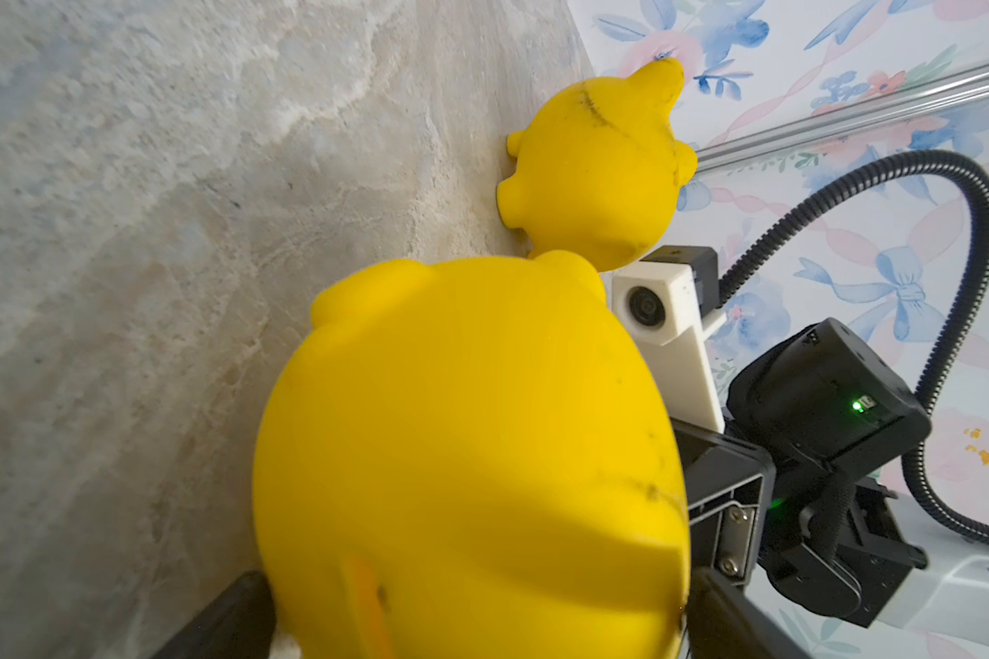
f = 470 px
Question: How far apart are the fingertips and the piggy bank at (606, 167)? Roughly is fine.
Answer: 21 cm.

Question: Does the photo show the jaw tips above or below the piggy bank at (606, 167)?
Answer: Below.

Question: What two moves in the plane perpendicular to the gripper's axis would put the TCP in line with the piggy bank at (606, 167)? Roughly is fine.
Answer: 7 cm to the right, then 5 cm up.

